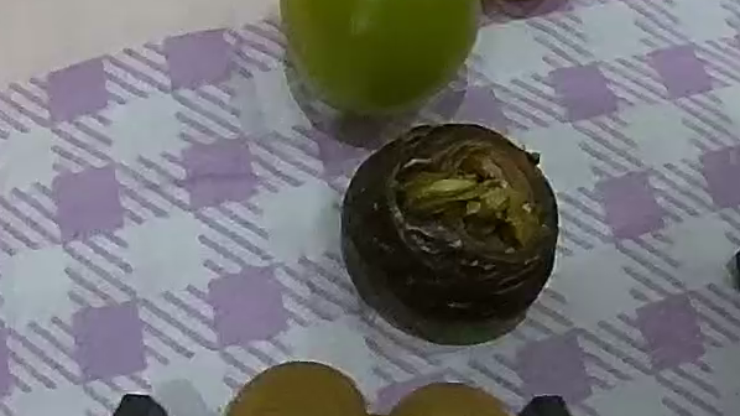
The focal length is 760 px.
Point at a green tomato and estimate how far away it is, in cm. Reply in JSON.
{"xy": [380, 3], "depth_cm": 12.1}
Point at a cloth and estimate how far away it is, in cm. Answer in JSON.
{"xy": [42, 182], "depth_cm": 13.9}
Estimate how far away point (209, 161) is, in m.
0.14
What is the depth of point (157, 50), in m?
0.15
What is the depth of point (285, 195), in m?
0.14
